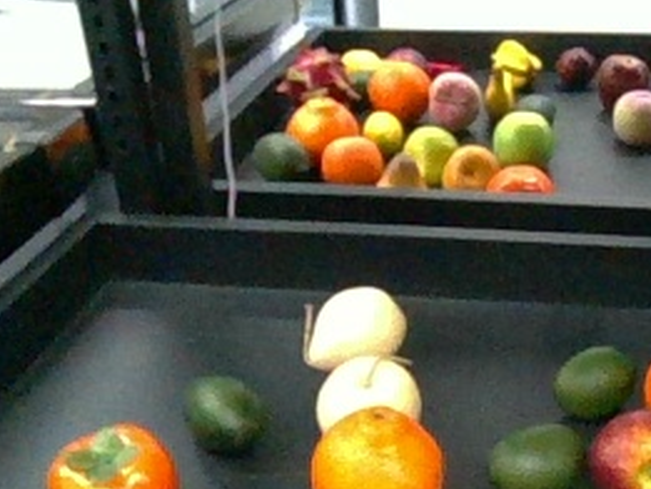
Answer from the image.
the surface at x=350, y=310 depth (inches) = 36
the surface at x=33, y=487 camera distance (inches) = 32
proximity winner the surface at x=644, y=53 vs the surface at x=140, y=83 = surface at x=140, y=83
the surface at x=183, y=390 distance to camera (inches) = 37
